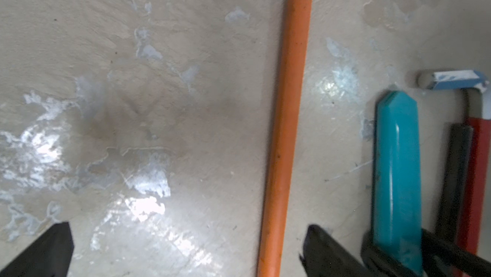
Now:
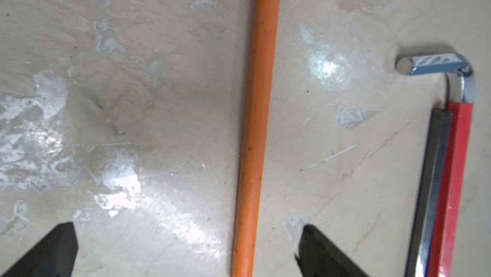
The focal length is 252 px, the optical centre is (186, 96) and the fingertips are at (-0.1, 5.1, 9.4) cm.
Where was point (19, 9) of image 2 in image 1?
[66, 14]
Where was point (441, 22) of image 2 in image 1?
[459, 40]
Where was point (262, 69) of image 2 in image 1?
[293, 79]
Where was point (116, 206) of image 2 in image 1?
[146, 211]
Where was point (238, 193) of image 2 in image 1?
[264, 201]
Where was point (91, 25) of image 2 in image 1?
[132, 32]
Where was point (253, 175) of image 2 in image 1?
[282, 184]
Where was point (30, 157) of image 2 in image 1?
[66, 158]
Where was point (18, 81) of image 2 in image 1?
[60, 83]
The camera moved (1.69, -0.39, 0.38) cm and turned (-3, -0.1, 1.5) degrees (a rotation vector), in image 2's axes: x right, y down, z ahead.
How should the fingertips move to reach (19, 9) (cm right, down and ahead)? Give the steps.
Same point in image 1: (66, 14)
Lens distortion: small
Without the rotation = (66, 14) rotated by (3, 0.1, -1.5) degrees = (62, 2)
Shift in x = 62 − 19 = 43 px
Pixels from centre = 62 − 186 = -124 px
Depth = (focal length × move right − pixels from centre × move ahead) ÷ shift = (252 × 1.69 − (-124) × 0.38) ÷ 43 = (425.88 − (-47.12)) ÷ 43 = 473 ÷ 43 = 11.0 cm
Right of the camera ≈ -7.3 cm
Down from the camera ≈ -3.6 cm
From the fingertips = (right, down, depth) − fingertips = (-7.3, -3.6, 11.0) − (-0.1, 5.1, 9.4) = (-7.2, -8.7, 1.6) cm
Would closing now pinch that exact spot? no
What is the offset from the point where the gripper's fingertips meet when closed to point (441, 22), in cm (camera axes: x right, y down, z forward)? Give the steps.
Same point in image 1: (459, 40)
Lens distortion: small
Without the rotation = (459, 40) rotated by (3, 0.1, -1.5) degrees = (462, 19)
Shift in x = 462 − 441 = 21 px
Pixels from centre = 462 − 186 = 276 px
Depth = (focal length × move right − pixels from centre × move ahead) ÷ shift = (252 × 1.69 − 276 × 0.38) ÷ 21 = (425.88 − 104.88) ÷ 21 = 321 ÷ 21 = 15.3 cm
Right of the camera ≈ 15.6 cm
Down from the camera ≈ -4.2 cm
From the fingertips = (right, down, depth) − fingertips = (15.6, -4.2, 15.3) − (-0.1, 5.1, 9.4) = (15.7, -9.3, 5.9) cm
Would closing now pinch that exact spot? no
